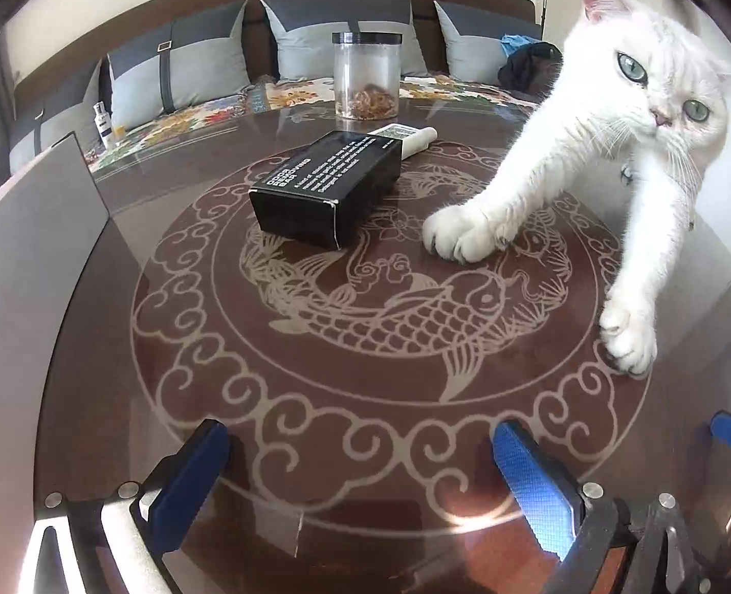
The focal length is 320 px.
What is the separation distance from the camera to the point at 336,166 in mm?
177

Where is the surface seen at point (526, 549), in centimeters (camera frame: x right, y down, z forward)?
(6.1, 9.0, 7.7)

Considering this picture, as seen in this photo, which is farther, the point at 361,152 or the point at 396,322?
the point at 361,152

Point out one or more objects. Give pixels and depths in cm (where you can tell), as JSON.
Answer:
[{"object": "white tube", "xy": [414, 139], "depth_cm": 26.4}, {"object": "black lid", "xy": [368, 39]}, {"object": "cushioned sofa", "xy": [187, 74]}, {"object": "round brown table", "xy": [347, 488], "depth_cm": 9.6}, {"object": "white cat", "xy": [637, 115]}, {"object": "grey sorting bin wall", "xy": [25, 264]}]

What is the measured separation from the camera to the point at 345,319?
14.6 cm

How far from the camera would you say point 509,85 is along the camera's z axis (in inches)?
37.55

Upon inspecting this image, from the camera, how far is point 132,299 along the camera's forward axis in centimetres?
15.6

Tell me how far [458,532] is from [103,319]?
0.714ft

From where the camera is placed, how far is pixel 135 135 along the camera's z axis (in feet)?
2.318

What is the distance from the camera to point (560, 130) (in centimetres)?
16.2

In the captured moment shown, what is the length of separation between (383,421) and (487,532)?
2.38 inches

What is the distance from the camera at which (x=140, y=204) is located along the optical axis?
0.235 metres

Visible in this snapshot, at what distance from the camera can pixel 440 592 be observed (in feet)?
0.227

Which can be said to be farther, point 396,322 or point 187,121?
point 187,121

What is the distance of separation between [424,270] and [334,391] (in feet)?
0.271

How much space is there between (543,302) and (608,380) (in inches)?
2.25

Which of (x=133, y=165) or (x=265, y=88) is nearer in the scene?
(x=133, y=165)

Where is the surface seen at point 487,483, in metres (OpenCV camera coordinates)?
(0.046, 0.068, 0.096)
